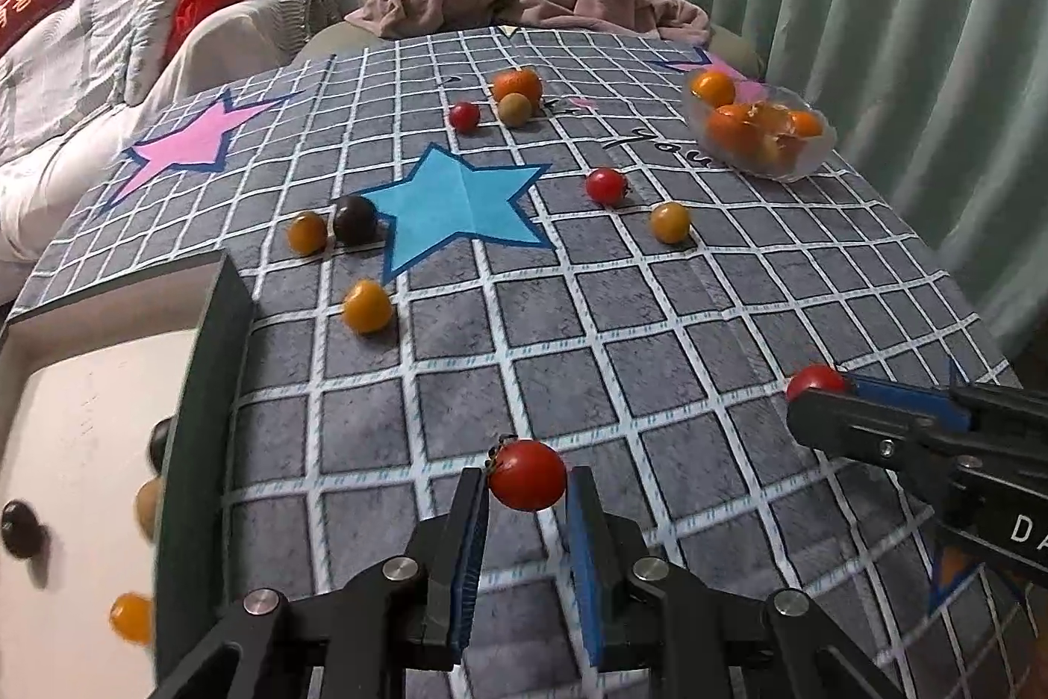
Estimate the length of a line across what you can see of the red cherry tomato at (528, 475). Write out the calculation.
Actual span ≈ 1.9 cm
Edge pixels: (519, 510), (538, 441)
Apparent span = sqrt((538 - 519)^2 + (510 - 441)^2) = 72 px
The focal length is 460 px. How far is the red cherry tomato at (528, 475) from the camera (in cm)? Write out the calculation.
Distance from the camera = focal length * actual span / apparent span = 460 * 1.9 / 72 = 12.1 cm
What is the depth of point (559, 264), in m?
0.218
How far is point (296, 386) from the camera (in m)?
0.173
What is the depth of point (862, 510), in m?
0.147
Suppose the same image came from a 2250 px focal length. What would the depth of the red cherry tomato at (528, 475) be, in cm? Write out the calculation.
Distance from the camera = focal length * actual span / apparent span = 2250 * 1.9 / 72 = 59.4 cm
